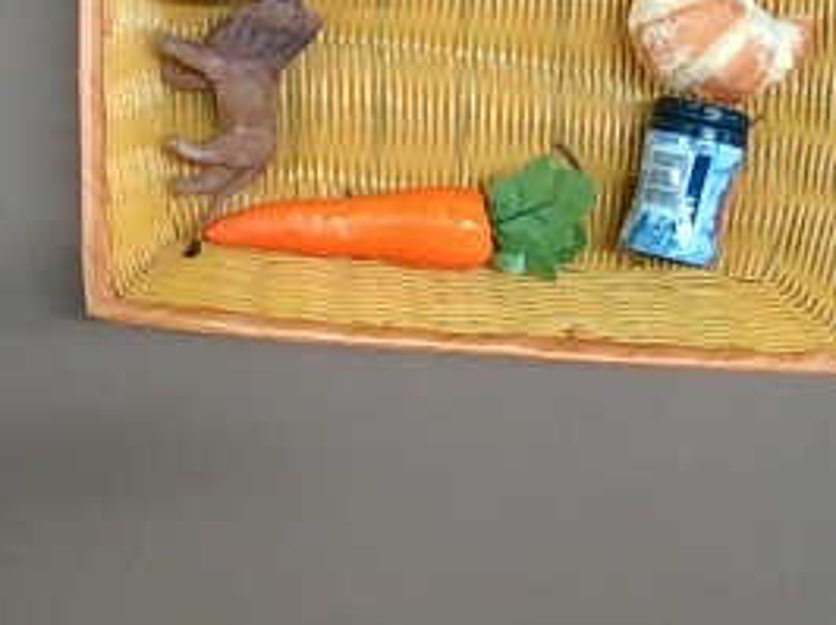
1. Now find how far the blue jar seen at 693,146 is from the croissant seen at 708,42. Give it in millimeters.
50
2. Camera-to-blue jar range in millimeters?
589
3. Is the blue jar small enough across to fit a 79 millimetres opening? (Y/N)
Y
